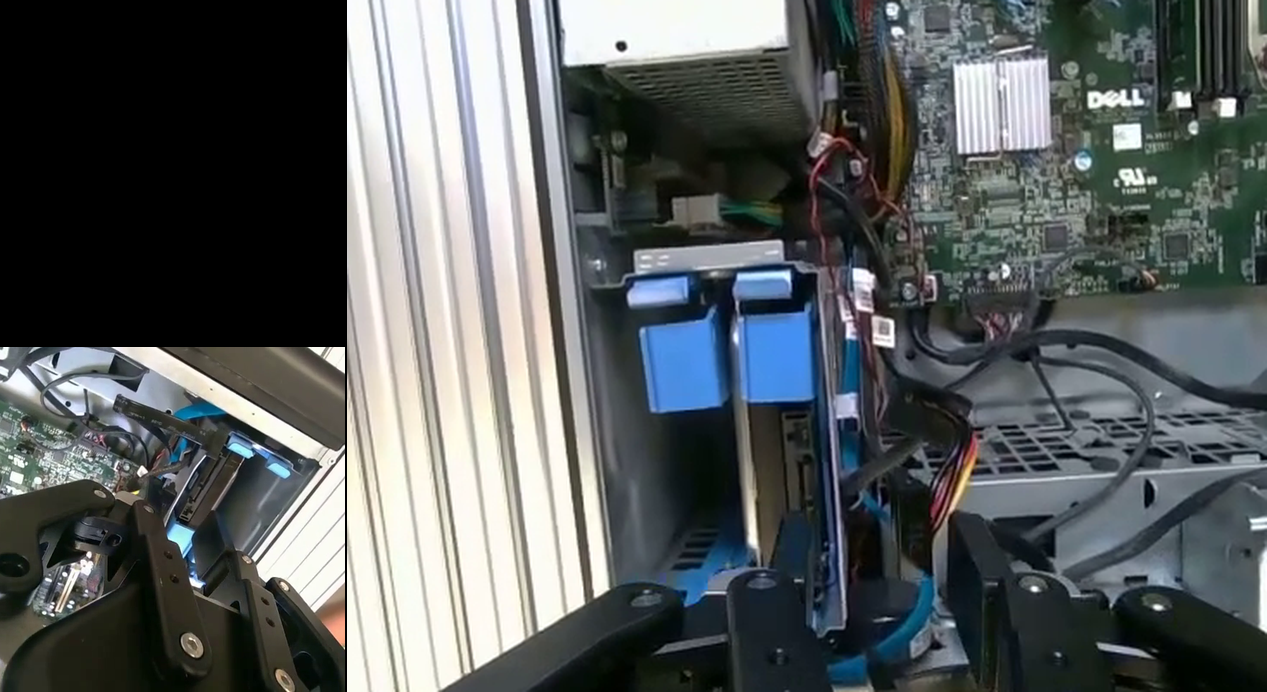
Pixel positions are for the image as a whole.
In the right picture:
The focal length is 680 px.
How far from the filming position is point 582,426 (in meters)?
0.197

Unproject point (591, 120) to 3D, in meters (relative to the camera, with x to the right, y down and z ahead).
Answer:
(-0.067, -0.070, 0.212)

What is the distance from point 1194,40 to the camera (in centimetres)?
28.2

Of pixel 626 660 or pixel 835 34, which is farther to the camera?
pixel 835 34

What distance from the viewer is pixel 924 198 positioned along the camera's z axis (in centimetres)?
32.3

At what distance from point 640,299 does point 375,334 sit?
25.8cm

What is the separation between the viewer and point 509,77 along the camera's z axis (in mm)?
354

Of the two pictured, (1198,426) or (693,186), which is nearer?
(693,186)

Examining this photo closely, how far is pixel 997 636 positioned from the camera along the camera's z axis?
11.2 cm

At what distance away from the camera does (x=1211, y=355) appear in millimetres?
335

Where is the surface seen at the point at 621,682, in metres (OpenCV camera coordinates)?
(-0.027, 0.049, 0.100)

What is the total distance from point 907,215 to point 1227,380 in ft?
0.601

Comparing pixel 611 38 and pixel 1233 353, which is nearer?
pixel 611 38

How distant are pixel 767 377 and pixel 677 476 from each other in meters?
0.103

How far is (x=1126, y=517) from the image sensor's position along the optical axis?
25.6 centimetres

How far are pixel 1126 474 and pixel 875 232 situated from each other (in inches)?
5.20

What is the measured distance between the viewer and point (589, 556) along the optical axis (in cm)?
20.4
